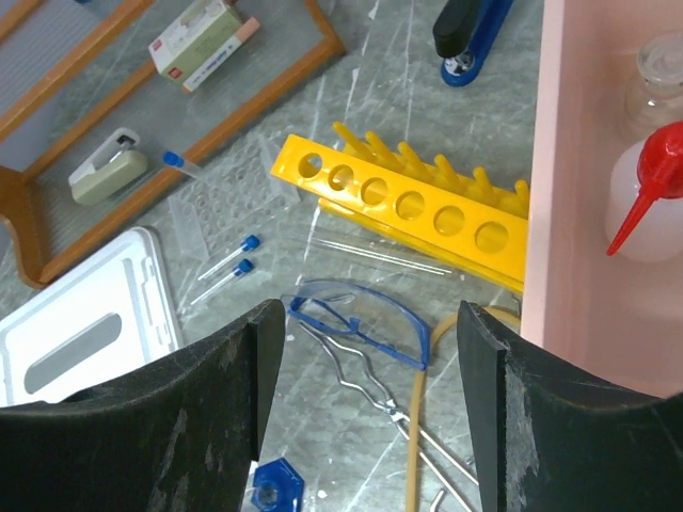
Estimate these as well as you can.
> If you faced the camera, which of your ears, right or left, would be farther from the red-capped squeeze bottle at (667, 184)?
right
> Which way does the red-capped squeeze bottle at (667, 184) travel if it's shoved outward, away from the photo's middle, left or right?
right
